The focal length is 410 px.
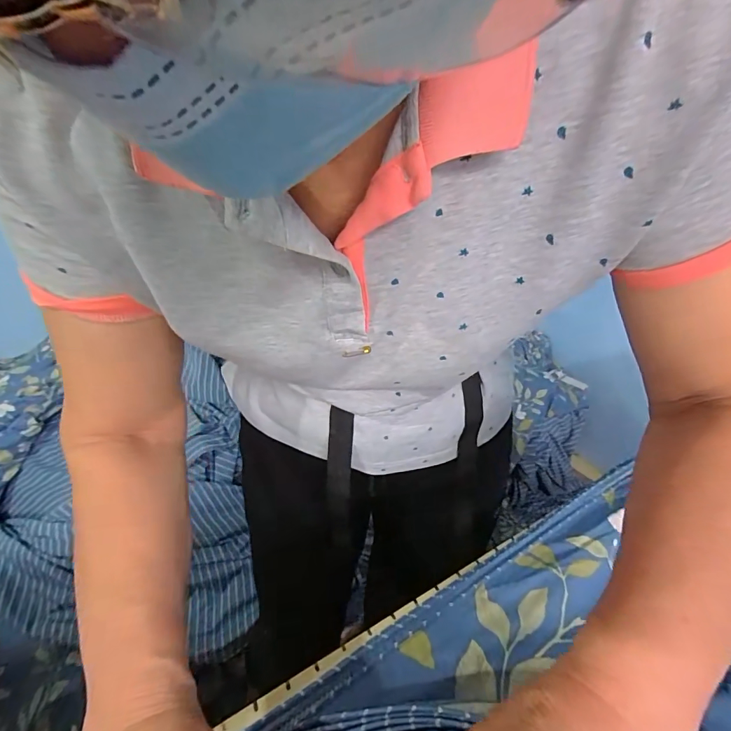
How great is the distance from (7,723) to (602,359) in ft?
6.67

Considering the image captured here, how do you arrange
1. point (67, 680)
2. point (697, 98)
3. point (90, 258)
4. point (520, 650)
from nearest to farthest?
point (697, 98) → point (90, 258) → point (520, 650) → point (67, 680)

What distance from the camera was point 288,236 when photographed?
0.19 metres

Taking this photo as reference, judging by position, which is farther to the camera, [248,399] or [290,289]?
[248,399]

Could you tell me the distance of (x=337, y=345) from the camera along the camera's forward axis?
0.25 meters

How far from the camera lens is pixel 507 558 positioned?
0.40 metres

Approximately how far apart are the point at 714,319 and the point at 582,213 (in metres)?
0.11

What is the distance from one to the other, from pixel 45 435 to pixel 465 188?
1094mm

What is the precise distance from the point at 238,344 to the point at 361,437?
6.82 inches

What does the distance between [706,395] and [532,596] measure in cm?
23.1

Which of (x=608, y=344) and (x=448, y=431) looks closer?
(x=448, y=431)

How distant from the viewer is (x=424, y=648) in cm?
33.3

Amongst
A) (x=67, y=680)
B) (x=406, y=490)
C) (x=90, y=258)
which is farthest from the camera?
(x=67, y=680)

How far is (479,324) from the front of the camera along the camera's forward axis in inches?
9.99

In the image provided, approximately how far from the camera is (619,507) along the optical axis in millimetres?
434

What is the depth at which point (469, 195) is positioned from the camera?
0.679 feet

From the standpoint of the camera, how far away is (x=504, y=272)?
23.2 cm

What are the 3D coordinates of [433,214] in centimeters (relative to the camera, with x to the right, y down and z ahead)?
(3.5, -7.9, 21.2)

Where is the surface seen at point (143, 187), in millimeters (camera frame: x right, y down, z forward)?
(-112, -90, 205)

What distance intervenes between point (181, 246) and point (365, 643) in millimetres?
342

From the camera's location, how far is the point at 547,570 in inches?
14.99

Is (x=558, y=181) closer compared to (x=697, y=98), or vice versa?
(x=697, y=98)

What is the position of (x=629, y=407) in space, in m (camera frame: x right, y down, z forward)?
(1.030, 0.162, 1.580)
